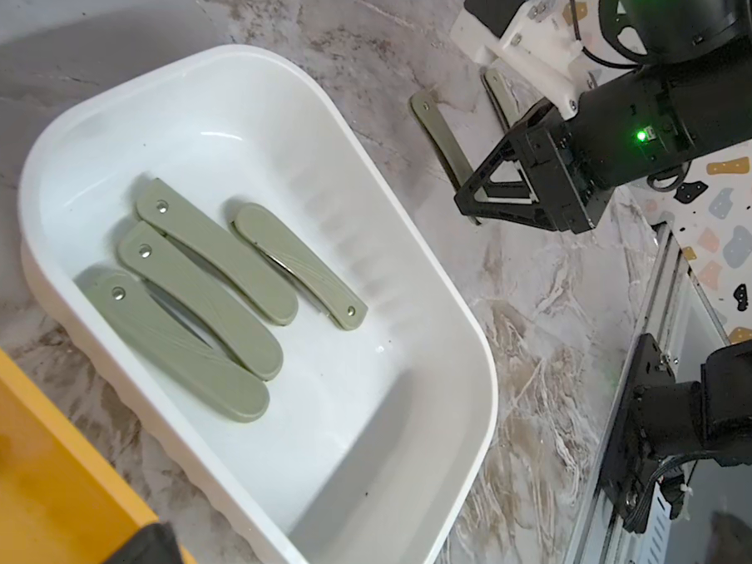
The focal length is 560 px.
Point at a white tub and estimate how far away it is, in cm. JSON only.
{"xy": [338, 482], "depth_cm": 31.1}
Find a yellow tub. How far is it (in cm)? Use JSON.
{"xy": [66, 506], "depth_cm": 20.4}
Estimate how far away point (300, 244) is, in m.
0.326
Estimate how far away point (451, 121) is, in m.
0.495
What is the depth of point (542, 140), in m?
0.307
